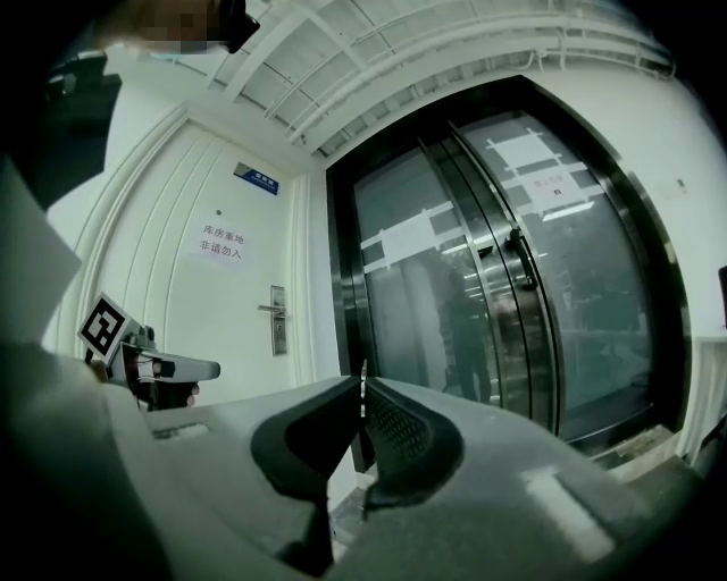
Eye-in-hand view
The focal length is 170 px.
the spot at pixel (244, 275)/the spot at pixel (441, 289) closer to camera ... the spot at pixel (244, 275)
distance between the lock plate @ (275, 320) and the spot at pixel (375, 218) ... 85.5 cm
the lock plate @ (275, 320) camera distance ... 71.8 cm
